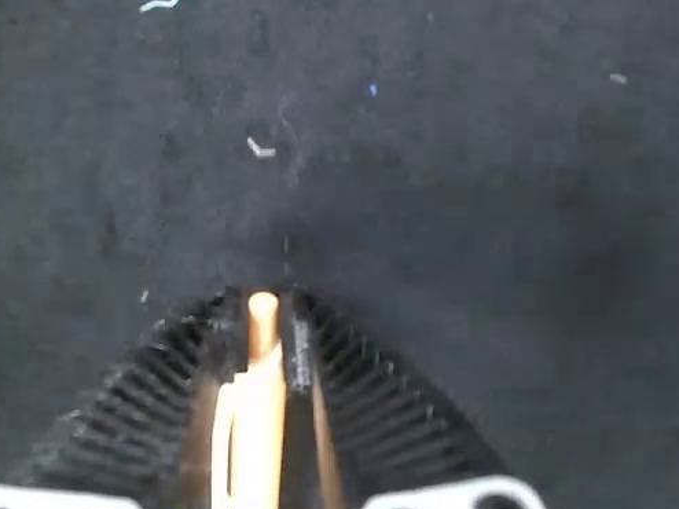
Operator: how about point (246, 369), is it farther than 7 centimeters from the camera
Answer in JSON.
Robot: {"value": true}
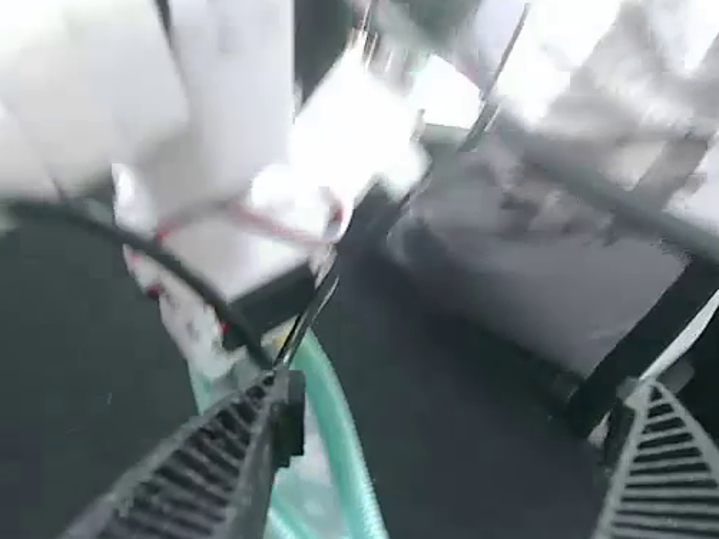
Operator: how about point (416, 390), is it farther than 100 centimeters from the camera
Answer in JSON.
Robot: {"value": false}
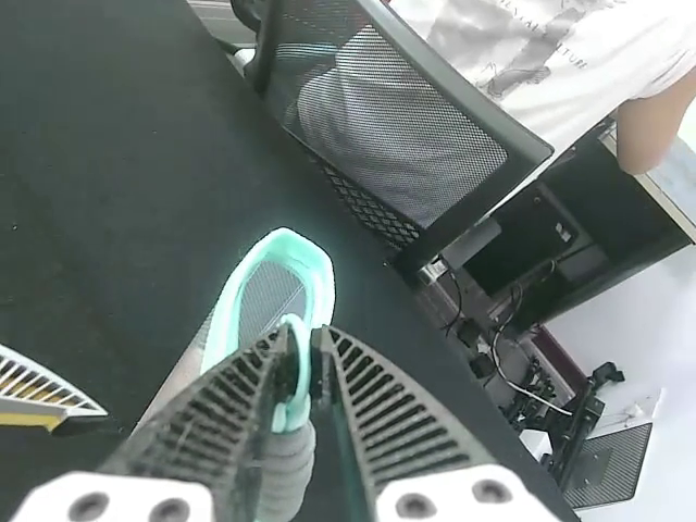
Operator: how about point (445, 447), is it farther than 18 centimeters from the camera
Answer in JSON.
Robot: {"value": false}
